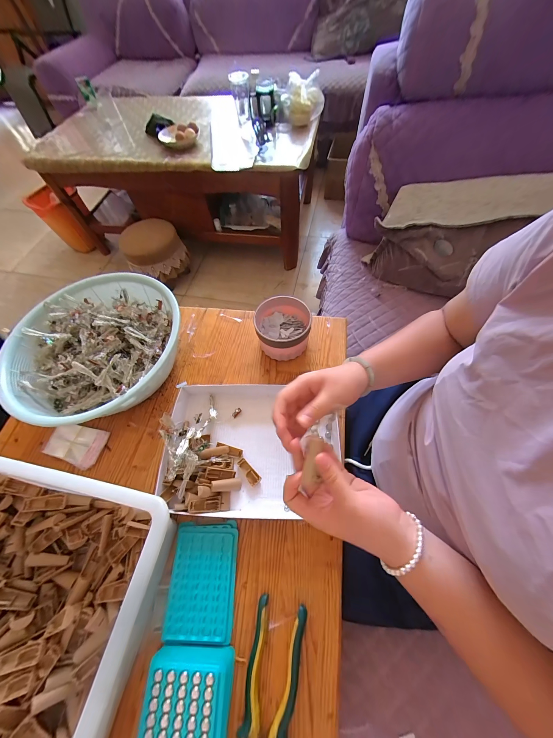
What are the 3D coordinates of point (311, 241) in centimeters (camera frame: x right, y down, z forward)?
(22.5, -81.7, 156.4)

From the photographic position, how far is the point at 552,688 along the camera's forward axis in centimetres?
20.4

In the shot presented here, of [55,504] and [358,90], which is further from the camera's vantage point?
[358,90]

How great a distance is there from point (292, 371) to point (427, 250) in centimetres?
48.6

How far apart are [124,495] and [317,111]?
1.668m

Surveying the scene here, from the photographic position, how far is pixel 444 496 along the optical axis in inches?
10.79

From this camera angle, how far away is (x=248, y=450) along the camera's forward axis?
443 millimetres

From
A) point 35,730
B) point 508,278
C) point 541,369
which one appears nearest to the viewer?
point 541,369

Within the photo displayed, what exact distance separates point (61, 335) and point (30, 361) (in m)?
0.085

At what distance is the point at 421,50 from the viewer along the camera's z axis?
0.577 metres

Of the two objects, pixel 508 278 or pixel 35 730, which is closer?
pixel 508 278

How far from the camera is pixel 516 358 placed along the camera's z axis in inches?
8.05

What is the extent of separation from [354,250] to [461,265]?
1.046 ft

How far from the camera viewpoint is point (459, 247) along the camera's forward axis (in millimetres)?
606

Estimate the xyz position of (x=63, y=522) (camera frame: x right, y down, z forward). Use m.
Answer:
(-0.311, 0.223, 0.355)

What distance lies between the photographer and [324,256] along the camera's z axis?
3.347ft

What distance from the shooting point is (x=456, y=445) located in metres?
0.238

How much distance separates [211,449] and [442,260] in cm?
70.8

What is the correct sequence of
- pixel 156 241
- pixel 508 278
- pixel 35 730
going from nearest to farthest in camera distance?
pixel 508 278
pixel 35 730
pixel 156 241

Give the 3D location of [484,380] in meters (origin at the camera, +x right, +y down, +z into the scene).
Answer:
(0.190, 0.011, 0.222)

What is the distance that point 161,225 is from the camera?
1261 mm

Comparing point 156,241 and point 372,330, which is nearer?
point 372,330

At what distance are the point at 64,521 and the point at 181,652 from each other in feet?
0.783
